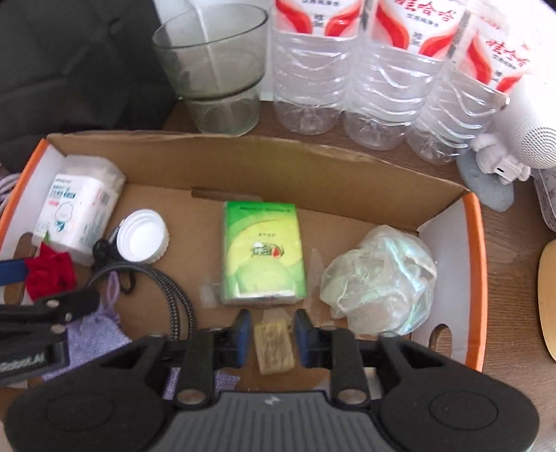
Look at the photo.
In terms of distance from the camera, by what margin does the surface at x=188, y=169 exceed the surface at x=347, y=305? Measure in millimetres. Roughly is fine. Roughly 52 mm.
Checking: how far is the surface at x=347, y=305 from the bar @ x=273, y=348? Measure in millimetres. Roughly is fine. Roughly 59 mm.
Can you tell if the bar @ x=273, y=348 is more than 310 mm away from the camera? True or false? False.
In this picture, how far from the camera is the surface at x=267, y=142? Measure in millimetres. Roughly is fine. Roughly 153 mm.
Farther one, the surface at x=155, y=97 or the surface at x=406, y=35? The surface at x=155, y=97.
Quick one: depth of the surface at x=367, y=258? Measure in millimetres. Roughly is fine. Roughly 132 mm.
